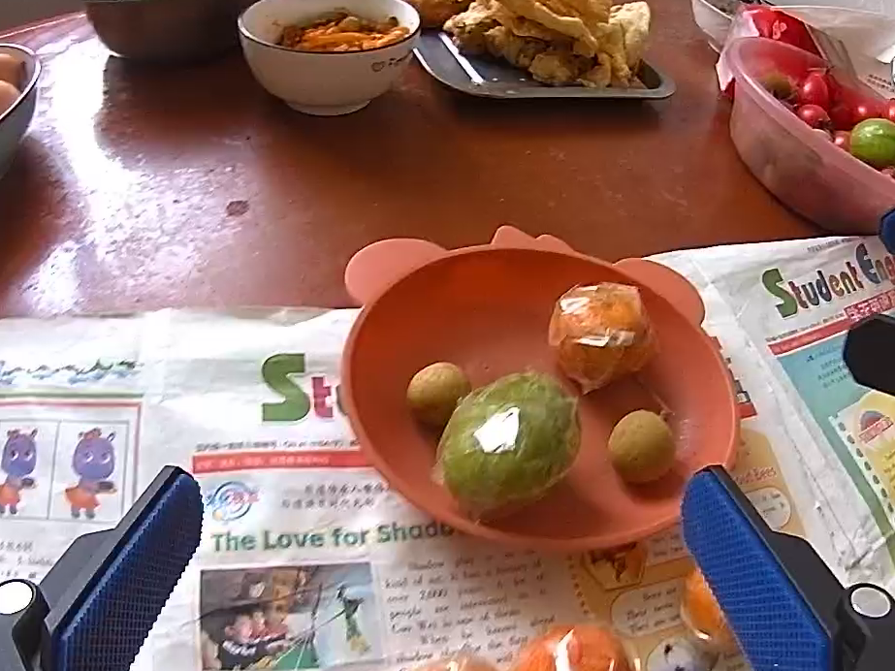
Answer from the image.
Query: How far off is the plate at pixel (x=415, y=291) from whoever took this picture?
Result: approx. 24.5 cm
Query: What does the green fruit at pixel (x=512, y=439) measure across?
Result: approx. 5.0 cm
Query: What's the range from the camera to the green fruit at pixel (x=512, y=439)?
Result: approx. 17.6 cm
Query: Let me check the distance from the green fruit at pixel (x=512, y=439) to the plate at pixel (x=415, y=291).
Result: approx. 8.9 cm
